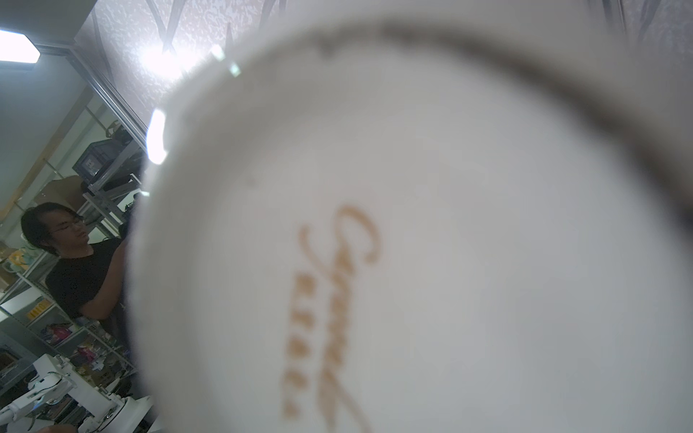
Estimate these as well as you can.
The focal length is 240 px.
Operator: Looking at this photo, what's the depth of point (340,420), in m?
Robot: about 0.080 m
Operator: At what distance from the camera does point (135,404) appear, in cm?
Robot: about 82.5 cm
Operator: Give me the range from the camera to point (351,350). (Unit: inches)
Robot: about 2.7 in
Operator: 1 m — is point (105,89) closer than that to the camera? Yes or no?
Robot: yes
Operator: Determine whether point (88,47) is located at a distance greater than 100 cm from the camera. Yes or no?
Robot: no
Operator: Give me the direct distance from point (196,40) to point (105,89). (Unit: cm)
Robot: about 30.4 cm
